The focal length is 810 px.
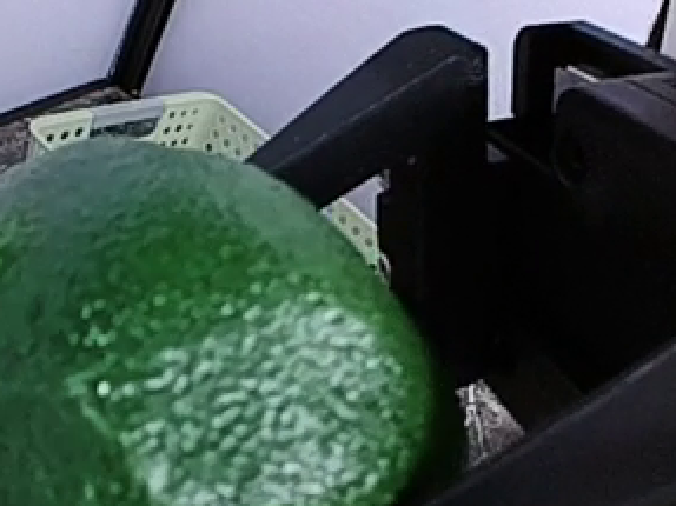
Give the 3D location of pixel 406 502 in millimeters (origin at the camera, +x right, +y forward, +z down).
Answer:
(6, 71, 22)

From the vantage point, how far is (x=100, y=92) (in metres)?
0.826

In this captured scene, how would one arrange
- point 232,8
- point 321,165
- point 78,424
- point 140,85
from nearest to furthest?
point 78,424, point 321,165, point 232,8, point 140,85

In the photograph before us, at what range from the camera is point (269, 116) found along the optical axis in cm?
86.4

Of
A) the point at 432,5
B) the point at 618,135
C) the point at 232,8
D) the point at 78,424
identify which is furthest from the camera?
the point at 232,8

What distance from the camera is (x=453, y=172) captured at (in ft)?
0.438

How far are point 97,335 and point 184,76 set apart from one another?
87.0 centimetres

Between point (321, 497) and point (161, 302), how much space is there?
0.84 inches

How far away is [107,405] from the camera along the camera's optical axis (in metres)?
0.060

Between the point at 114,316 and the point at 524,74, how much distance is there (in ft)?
0.340

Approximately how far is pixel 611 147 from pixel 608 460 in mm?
53

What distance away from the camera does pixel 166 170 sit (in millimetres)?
78

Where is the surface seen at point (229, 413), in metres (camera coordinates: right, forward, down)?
(-0.009, 0.064, 0.013)

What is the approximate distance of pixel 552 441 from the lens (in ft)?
0.221

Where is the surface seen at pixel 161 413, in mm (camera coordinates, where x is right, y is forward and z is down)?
(-14, 62, 13)

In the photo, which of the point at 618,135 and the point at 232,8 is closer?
the point at 618,135

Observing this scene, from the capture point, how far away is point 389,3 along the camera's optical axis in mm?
767

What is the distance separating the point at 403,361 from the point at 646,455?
24 mm

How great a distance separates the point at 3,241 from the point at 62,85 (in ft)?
2.671

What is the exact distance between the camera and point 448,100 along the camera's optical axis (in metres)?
0.128

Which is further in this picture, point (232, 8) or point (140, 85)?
point (140, 85)

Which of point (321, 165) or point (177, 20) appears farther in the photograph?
point (177, 20)

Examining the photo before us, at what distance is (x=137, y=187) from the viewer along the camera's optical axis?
74mm
